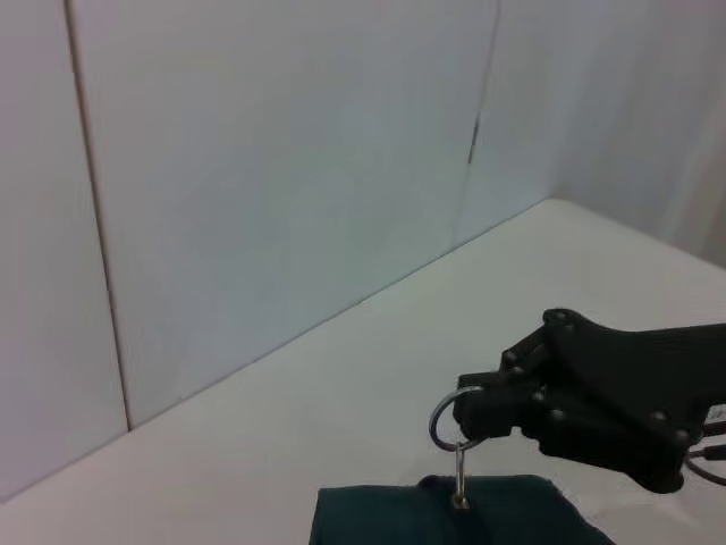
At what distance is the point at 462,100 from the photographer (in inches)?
24.37

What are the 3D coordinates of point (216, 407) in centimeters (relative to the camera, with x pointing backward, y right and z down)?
(-53.7, -10.8, 10.2)

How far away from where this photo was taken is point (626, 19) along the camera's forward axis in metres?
0.79

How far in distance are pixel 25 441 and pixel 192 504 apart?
114 millimetres

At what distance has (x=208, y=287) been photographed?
1.629 feet

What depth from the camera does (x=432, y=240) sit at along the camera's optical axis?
2.308ft

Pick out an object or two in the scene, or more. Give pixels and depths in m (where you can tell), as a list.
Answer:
- pale panelled wall (284, 172): 0.495 m
- ring (452, 410)

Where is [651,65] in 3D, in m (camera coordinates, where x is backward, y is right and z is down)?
(-0.902, 0.382, -0.272)

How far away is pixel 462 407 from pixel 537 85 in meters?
0.51

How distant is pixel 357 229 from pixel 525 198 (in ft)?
0.99

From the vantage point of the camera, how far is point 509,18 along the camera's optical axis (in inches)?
24.12

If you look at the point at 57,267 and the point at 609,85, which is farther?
the point at 609,85

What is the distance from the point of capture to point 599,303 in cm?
70.0

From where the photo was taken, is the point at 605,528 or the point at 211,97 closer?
the point at 211,97

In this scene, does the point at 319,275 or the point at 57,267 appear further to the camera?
the point at 319,275

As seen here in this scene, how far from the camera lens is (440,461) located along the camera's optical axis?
51.7cm

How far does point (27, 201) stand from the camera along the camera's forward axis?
0.36 meters

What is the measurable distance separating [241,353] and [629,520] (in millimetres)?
314
